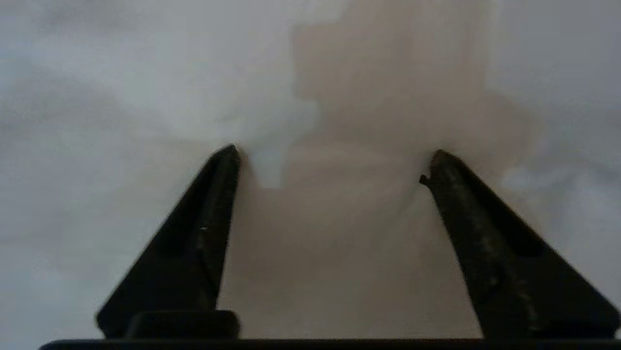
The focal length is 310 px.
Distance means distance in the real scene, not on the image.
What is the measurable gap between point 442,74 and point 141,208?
5.71 inches

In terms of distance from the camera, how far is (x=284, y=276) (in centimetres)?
13.6

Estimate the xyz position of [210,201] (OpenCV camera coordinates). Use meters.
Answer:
(-0.030, 0.008, 0.092)

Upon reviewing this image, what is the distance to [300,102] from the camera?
13.7 cm

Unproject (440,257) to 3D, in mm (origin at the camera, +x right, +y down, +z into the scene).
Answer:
(55, 34, 133)

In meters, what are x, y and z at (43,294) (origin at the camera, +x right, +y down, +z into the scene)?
(-0.113, 0.050, 0.130)

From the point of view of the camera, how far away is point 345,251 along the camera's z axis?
0.443ft

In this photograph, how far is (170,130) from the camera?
0.464 feet

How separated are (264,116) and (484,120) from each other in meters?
0.098

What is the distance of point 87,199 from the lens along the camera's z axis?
0.137 metres

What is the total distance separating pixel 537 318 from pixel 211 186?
0.092 m

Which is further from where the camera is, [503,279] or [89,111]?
[89,111]

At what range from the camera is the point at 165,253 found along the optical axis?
0.260ft

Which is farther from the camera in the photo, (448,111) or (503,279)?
(448,111)

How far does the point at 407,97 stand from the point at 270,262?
0.094 m

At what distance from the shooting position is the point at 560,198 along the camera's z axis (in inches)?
5.32

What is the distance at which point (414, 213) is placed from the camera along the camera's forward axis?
0.445 feet

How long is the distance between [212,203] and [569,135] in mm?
153

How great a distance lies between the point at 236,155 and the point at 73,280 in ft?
0.286

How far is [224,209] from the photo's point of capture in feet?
0.333
